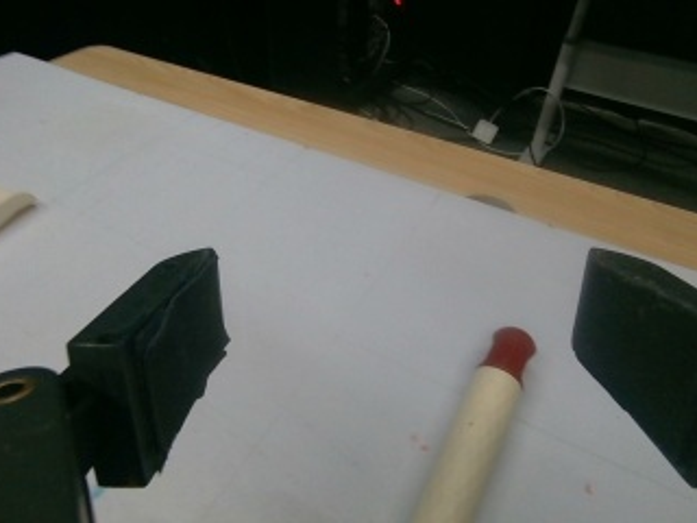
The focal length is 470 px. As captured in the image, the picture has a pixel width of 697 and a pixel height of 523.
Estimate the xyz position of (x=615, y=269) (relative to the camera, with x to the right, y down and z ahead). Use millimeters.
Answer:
(49, 1, 85)

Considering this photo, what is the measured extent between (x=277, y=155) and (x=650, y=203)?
0.297 m

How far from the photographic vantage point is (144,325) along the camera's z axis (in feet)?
0.230

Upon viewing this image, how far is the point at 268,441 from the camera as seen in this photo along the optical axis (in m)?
0.216

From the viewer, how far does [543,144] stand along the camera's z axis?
146.9 centimetres

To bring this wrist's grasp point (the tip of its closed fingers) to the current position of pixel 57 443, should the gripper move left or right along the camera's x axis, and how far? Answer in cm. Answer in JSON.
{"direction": "left", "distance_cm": 4.5}

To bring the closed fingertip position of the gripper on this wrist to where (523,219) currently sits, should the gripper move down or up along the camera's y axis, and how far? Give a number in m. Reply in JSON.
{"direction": "up", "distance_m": 0.038}

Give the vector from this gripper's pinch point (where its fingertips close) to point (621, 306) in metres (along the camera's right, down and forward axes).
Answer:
(0.037, -0.001, -0.029)

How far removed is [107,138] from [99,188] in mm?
75

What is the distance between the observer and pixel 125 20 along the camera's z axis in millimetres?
1212

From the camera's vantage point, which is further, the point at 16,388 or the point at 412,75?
the point at 412,75

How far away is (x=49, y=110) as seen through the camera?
44.1 centimetres

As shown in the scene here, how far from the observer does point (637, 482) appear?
0.654 feet

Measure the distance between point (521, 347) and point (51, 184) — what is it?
1.145 feet

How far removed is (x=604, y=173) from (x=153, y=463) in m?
1.688

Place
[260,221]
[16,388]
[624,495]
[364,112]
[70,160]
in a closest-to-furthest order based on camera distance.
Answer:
1. [16,388]
2. [624,495]
3. [260,221]
4. [70,160]
5. [364,112]

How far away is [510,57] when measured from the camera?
4.954 feet

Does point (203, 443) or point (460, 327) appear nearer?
point (203, 443)

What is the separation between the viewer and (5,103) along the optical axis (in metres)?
0.451

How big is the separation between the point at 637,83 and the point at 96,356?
1.627 metres

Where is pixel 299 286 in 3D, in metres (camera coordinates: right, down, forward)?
(-0.029, 0.015, 0.282)

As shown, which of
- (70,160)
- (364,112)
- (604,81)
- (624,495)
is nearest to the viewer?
(624,495)

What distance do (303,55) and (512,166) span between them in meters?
1.253

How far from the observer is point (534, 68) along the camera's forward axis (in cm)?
146.3

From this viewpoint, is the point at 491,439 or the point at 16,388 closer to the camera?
the point at 16,388

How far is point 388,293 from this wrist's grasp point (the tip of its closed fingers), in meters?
0.167

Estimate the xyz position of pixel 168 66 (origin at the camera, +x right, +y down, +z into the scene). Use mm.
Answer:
(-208, -226, 551)
